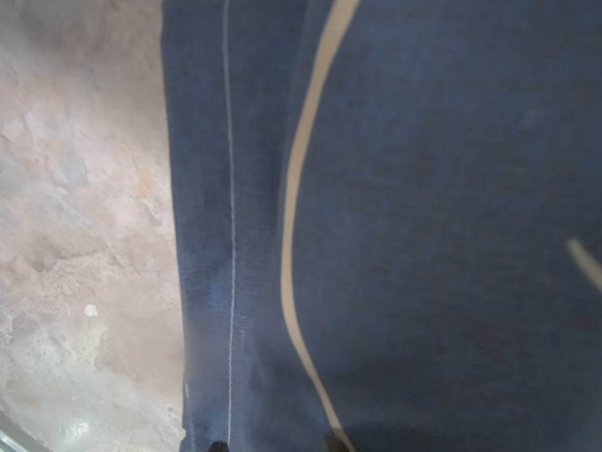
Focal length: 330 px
<question>Which of pixel (26,321) and pixel (331,444) is at the front, depth-wise?</question>
<answer>When pixel (26,321) and pixel (331,444) are compared by distance to the camera, the closer is pixel (331,444).</answer>
<question>Depth to pixel (45,133), please.</question>
<answer>Pixel (45,133) has a depth from the camera of 142 mm.</answer>
<question>Identify the one closer to the camera: pixel (71,315) or pixel (221,389).</question>
<answer>Comparing pixel (71,315) and pixel (221,389), the smaller distance from the camera belongs to pixel (221,389).</answer>
<question>Can you tell how far pixel (440,67) is from the camera?</question>
<answer>The image puts pixel (440,67) at a depth of 74 mm.</answer>
<question>What's the camera's distance to pixel (33,345)?</question>
<answer>The distance from the camera to pixel (33,345) comes out to 182 mm.</answer>
<question>Distance from pixel (26,321) to pixel (33,345)?</question>
<answer>The real-world distance between pixel (33,345) and pixel (26,321) is approximately 15 mm.</answer>
